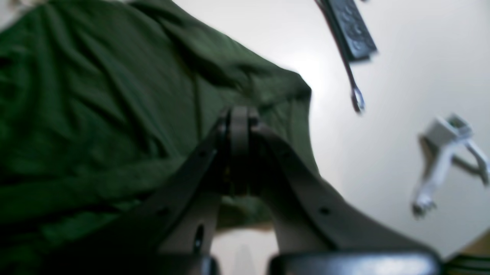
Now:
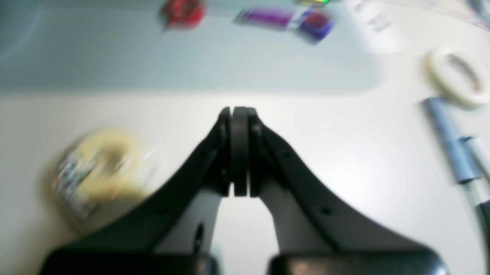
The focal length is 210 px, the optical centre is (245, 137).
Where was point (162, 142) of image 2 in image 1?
out of view
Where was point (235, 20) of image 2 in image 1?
out of view
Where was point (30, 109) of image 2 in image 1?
out of view
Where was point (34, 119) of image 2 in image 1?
out of view
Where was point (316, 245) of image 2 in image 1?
on the gripper
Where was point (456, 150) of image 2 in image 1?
out of view
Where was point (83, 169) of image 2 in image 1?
out of view
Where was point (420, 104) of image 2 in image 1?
out of view
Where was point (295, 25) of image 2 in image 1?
out of view
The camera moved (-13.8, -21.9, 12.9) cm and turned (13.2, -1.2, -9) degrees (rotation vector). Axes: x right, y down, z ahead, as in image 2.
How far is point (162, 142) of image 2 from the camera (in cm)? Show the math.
In image 1: out of view, so can't triangulate
Estimated depth ~ 20.9 cm
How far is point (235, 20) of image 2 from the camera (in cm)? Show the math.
In image 1: out of view, so can't triangulate
Estimated depth ~ 30.6 cm
